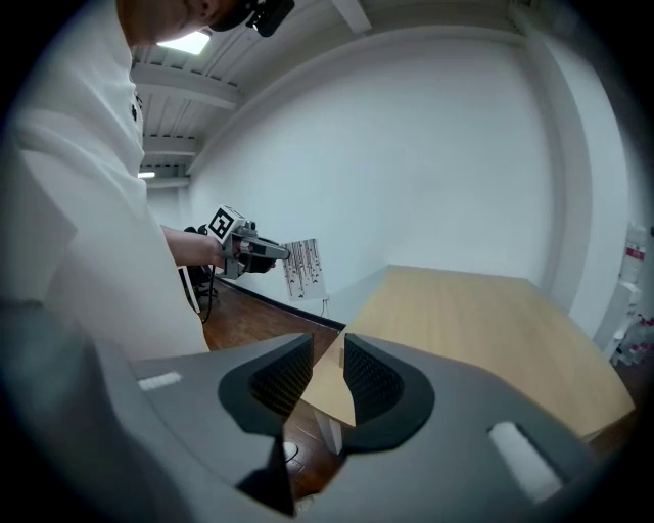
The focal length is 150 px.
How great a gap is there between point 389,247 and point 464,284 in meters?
0.490

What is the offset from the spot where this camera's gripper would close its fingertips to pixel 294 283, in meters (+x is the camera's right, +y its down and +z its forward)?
(-0.065, -0.002, 0.218)

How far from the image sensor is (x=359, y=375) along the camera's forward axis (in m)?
0.083

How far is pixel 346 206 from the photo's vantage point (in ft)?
3.431

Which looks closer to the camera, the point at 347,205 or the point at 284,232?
the point at 347,205

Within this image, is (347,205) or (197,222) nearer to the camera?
(347,205)

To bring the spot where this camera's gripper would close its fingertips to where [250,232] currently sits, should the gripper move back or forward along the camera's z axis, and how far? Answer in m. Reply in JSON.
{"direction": "forward", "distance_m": 0.207}

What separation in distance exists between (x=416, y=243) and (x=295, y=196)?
3.270 feet

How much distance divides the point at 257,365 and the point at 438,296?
719 mm

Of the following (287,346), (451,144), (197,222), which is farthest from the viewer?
(197,222)

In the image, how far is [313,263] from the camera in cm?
31.6

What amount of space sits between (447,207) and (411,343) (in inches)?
31.01

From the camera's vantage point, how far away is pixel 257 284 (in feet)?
6.242

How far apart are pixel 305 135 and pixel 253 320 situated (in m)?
1.897

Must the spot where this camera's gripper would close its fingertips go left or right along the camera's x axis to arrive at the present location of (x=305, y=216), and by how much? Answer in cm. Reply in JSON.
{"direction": "left", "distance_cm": 18.5}

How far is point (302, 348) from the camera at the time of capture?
9.1 centimetres

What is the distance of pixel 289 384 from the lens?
0.246 feet

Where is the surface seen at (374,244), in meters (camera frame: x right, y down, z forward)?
(0.314, -0.102, 1.017)

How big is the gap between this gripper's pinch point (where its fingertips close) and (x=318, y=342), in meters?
1.344

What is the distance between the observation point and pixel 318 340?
128.7cm

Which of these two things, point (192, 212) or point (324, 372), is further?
point (192, 212)

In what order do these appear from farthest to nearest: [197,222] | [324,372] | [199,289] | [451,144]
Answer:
[197,222] → [199,289] → [451,144] → [324,372]

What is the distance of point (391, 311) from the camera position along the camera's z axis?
0.518m

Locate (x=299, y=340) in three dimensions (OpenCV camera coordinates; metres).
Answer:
(-0.019, 0.053, 0.094)

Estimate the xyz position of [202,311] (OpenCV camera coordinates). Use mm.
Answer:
(-1722, 707, 1724)

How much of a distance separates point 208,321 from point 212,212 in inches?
67.97

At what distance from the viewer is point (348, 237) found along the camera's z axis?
109.7 centimetres
